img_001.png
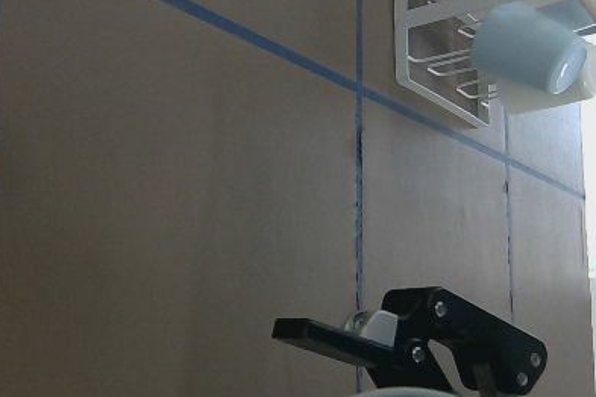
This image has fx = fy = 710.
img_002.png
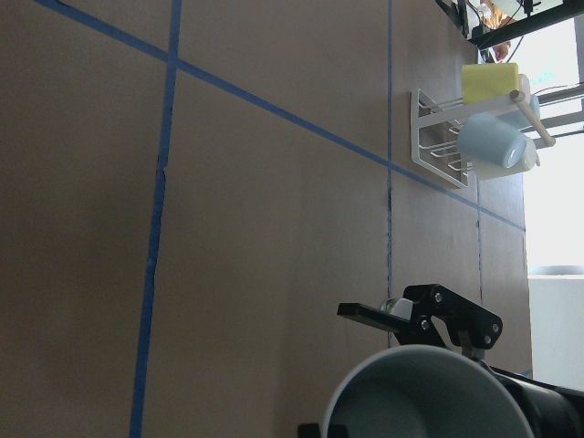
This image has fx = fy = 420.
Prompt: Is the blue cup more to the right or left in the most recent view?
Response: Right.

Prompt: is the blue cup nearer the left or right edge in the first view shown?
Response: Right.

